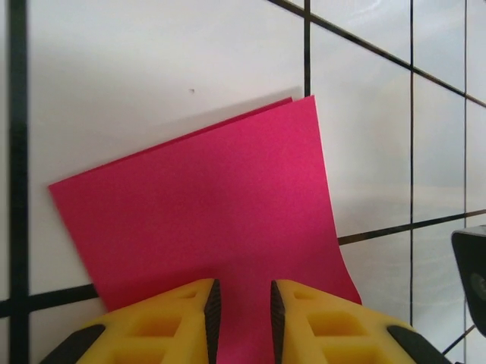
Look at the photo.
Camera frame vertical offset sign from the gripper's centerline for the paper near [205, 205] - up
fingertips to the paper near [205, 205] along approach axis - 0.016 m
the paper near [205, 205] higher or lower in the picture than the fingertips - higher
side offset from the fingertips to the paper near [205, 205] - left 0.013 m
